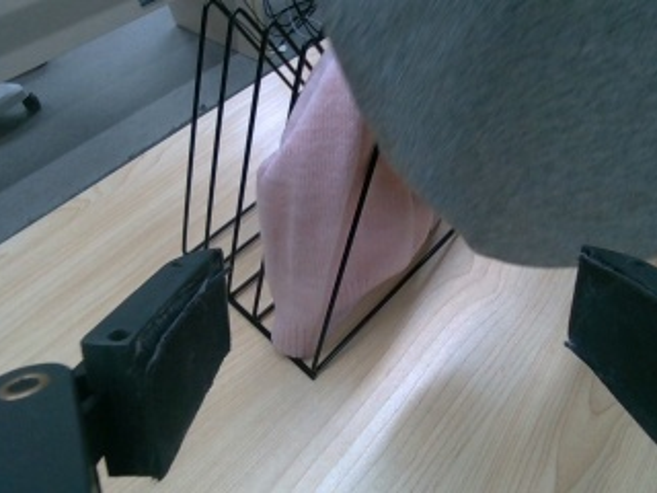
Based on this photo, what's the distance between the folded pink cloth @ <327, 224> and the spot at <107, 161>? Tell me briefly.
About 1406 mm apart.
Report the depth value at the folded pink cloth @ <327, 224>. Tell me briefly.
Close to 215 mm.
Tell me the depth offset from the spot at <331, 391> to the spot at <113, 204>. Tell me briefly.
By about 136 mm.
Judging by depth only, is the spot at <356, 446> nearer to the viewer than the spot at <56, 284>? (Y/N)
Y
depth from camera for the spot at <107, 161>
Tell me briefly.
About 1417 mm from the camera.
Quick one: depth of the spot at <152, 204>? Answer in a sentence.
Its depth is about 430 mm.
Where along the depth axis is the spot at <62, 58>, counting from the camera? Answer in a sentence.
I'd estimate 1841 mm.
